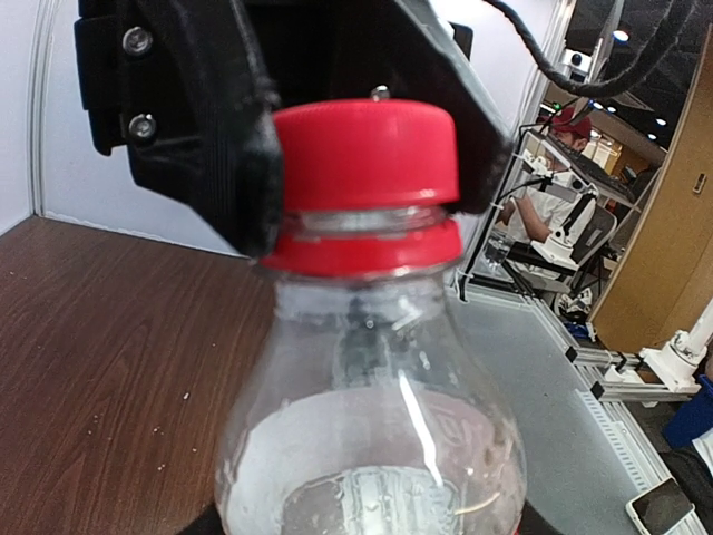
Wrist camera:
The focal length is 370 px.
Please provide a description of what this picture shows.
A black robotic gripper is positioned around the red top of a clear plastic bottle beside a dark wood-grained surface, with a seated person and other equipment in the background.
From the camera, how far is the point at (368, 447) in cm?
5.3 cm
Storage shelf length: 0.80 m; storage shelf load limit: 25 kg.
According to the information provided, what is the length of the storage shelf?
The stated length of the storage shelf is 0.80 m.
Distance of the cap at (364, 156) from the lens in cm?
4.7 cm
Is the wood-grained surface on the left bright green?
No, the wood-grained surface is dark brown.
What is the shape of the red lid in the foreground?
The red lid is cylindrical.
